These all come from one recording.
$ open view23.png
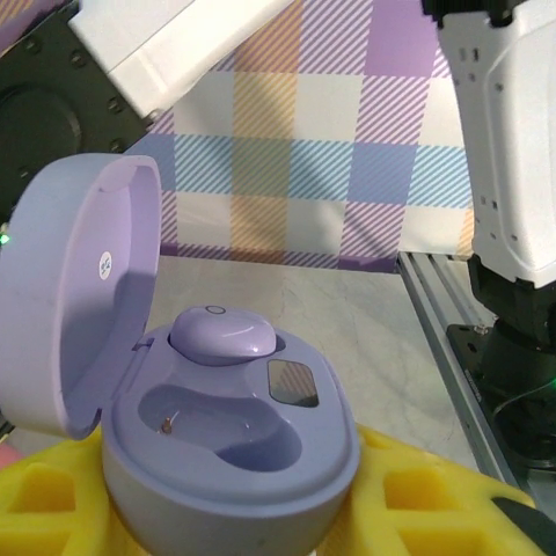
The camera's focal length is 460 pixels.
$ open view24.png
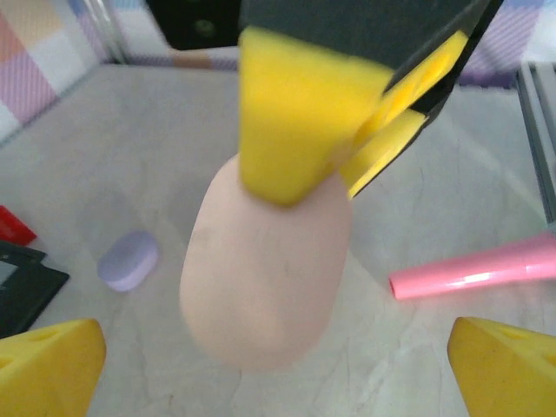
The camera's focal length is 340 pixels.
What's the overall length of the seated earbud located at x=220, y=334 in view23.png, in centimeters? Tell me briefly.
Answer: I'd guess 2.2 cm.
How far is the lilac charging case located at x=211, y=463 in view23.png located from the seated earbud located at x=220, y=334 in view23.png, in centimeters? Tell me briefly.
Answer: I'd say 2.9 cm.
